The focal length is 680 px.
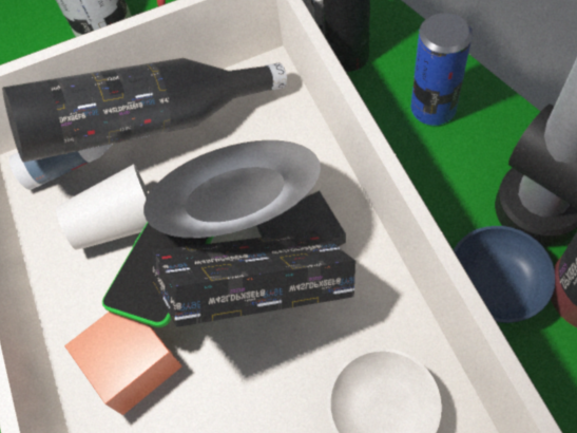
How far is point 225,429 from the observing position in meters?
0.651

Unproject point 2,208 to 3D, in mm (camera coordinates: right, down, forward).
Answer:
(-314, -9, 754)

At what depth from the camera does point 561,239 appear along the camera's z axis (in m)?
0.692

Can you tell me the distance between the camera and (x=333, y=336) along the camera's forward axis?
682 mm

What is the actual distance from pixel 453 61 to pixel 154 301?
37.9cm

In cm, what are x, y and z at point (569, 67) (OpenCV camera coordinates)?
(67.6, -36.0, 161.9)

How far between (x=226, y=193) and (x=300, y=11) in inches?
8.53

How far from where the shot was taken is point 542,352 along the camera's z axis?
0.658 meters

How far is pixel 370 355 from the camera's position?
0.645 meters

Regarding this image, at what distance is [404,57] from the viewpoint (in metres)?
0.837

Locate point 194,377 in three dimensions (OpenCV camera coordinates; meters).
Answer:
(-0.093, 0.159, 0.676)

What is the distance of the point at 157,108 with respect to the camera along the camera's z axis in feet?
2.314

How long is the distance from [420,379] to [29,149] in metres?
0.435

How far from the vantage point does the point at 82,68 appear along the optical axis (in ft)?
2.492

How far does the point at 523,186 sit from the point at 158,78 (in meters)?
0.389

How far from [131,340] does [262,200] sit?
18.1cm

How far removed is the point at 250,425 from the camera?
65.0cm
